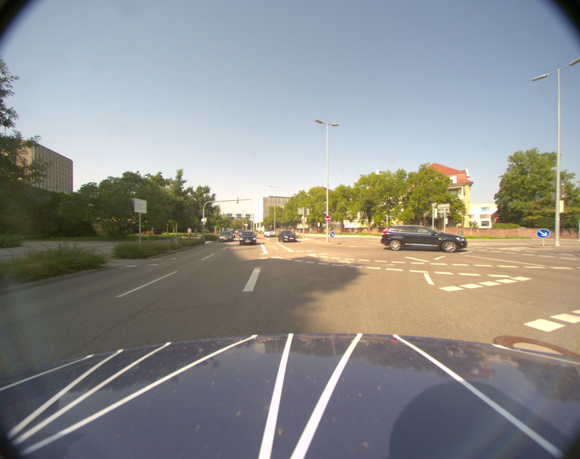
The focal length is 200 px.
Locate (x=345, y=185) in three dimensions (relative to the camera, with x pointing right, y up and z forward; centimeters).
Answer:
(1746, 1465, 6528)

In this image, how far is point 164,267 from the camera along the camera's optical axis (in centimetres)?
949

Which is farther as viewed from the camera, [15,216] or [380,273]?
[15,216]

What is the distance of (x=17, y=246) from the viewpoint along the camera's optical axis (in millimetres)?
14627

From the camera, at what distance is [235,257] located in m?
12.3

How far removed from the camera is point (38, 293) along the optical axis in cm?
575

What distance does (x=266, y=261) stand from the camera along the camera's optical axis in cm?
1075

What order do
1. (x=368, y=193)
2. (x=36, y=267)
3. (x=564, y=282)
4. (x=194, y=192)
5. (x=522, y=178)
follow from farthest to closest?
1. (x=194, y=192)
2. (x=522, y=178)
3. (x=368, y=193)
4. (x=36, y=267)
5. (x=564, y=282)

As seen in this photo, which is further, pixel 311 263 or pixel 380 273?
pixel 311 263

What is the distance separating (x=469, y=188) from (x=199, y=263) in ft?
247

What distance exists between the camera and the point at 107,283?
6688 millimetres

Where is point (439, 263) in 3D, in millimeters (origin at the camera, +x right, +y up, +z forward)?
(6657, -1416, 9118)

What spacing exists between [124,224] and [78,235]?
8.65 metres

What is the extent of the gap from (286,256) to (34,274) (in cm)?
966

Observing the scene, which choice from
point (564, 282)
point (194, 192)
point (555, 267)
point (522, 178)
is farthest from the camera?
point (194, 192)

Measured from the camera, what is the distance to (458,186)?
5785cm

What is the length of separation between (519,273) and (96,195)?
31.4 meters

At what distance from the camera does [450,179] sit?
50.3m

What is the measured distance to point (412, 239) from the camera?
12415 millimetres

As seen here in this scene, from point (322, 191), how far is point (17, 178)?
76.6 metres

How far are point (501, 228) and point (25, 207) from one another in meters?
79.6

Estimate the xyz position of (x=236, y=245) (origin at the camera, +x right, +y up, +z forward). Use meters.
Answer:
(-5.71, -1.47, 21.34)

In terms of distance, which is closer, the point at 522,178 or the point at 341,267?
the point at 341,267
